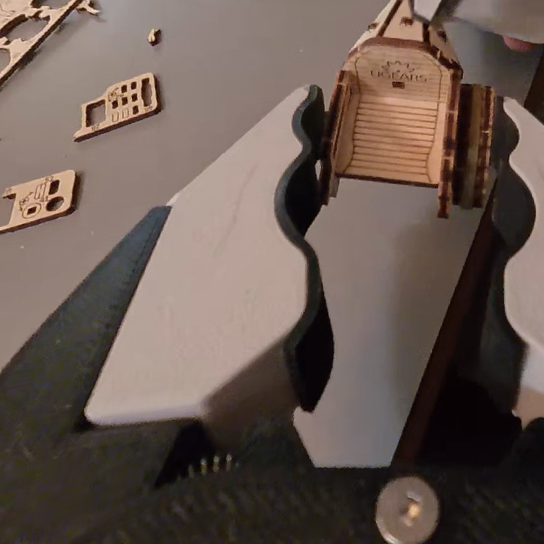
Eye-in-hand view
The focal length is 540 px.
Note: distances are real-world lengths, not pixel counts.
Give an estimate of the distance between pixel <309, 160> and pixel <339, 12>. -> Just about 7.3 in.
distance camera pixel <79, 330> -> Maybe 3.3 in.
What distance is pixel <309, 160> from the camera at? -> It's about 4.2 in away.
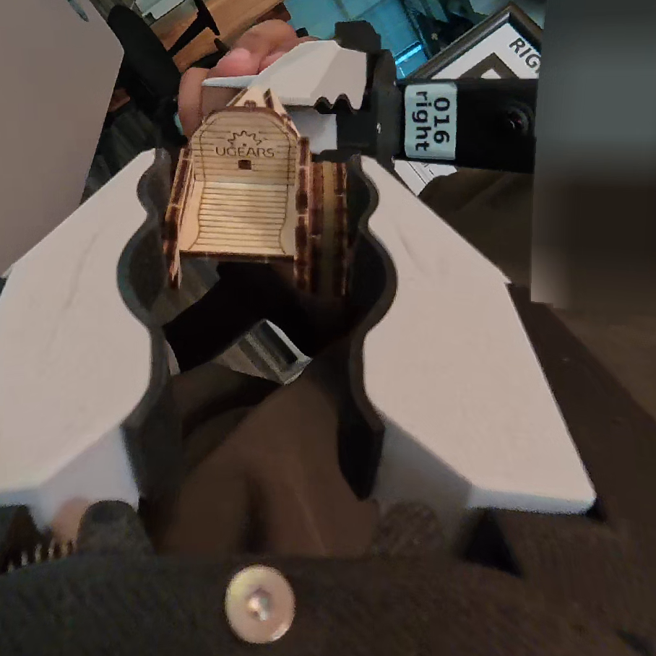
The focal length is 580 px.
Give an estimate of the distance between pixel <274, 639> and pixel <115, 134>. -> Just about 108.8 in.
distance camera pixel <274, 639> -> Maybe 2.3 in.
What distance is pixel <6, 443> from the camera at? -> It's about 2.7 in away.
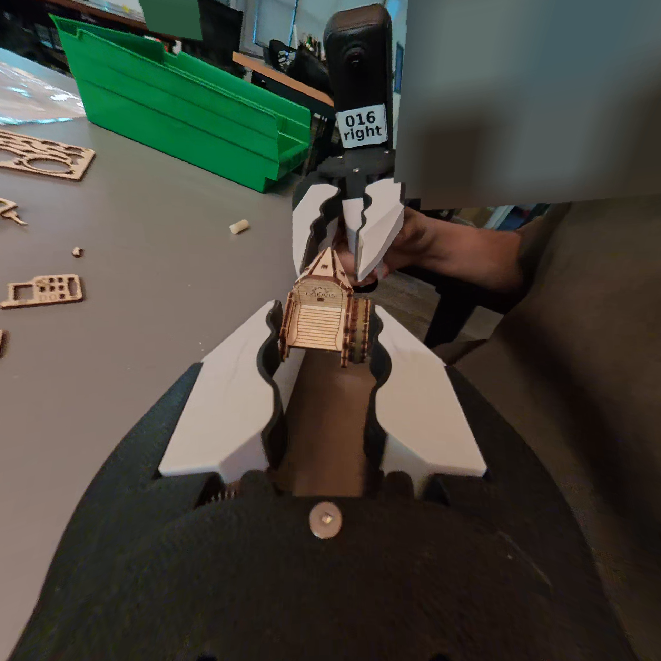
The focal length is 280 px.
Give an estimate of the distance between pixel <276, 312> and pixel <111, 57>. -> Just about 18.1 in.
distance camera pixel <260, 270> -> Maybe 11.2 in.
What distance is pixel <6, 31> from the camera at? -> It's about 86.0 in away.
